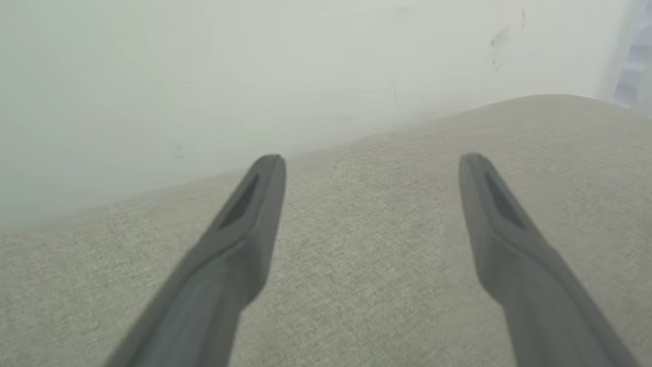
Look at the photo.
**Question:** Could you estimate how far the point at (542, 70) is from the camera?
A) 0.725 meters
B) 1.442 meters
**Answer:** A

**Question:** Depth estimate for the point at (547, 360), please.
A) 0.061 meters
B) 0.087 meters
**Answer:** A

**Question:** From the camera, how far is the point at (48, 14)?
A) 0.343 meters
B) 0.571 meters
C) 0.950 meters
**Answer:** A

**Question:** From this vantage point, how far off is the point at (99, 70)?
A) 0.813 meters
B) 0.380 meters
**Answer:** B

